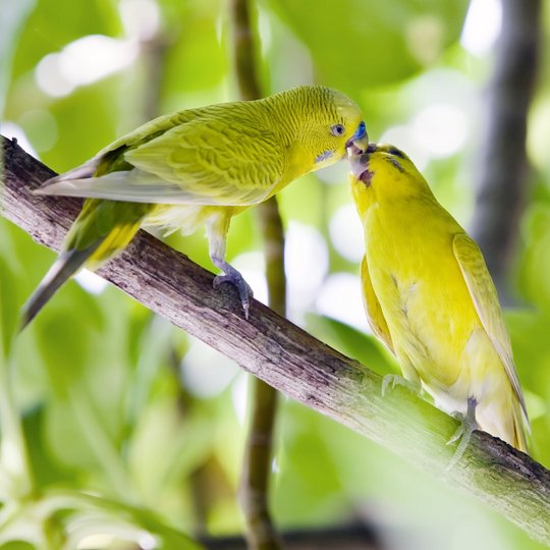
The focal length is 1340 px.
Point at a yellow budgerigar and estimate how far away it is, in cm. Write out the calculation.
Pixel: (199, 174)
Edges: (24, 306), (354, 104)
Size in pixels = √((354 - 24)² + (306 - 104)²) = 387 px
Actual size ≈ 17.0 cm
Depth = focal length × actual size / size in pixels = 1340 × 17.0 / 387 = 58.9 cm
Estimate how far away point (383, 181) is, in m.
0.75
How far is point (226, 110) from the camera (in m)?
0.62
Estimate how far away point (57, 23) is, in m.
0.68
